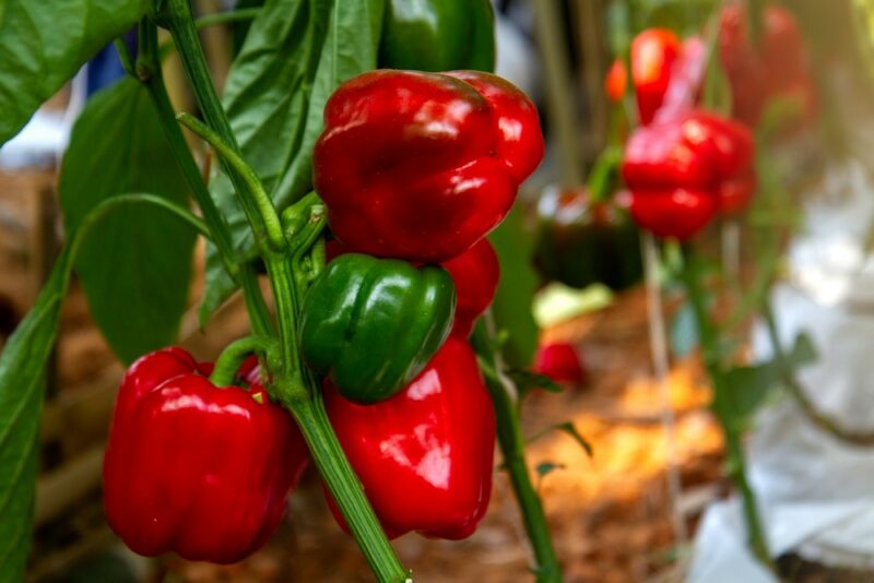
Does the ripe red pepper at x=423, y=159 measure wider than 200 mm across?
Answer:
no
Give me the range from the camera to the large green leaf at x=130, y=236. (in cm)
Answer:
80.4 cm
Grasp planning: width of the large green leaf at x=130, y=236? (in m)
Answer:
0.059 m
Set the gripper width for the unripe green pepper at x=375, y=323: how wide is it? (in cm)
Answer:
5.4 cm
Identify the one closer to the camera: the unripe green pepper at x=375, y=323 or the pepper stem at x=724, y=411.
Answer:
the unripe green pepper
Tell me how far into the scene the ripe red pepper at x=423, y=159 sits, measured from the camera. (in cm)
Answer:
63.3 cm
